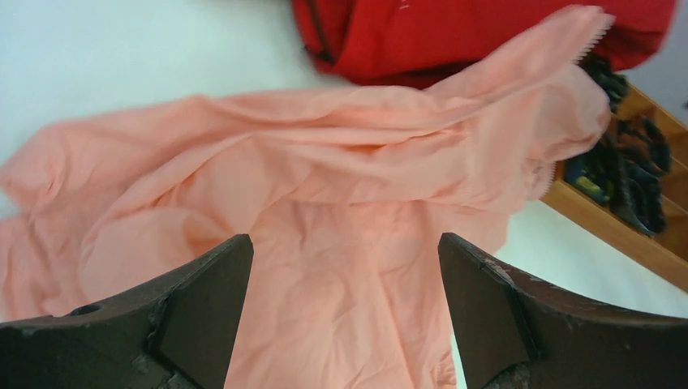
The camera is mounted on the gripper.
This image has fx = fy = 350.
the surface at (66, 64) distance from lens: 0.311 metres.
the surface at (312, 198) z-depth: 0.311 metres.
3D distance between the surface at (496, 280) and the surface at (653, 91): 0.818 metres.
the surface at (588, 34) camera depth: 0.269 metres.
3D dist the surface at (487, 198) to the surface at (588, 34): 0.156 metres.
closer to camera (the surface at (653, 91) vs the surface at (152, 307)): The surface at (152, 307).
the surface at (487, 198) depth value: 0.343 metres.
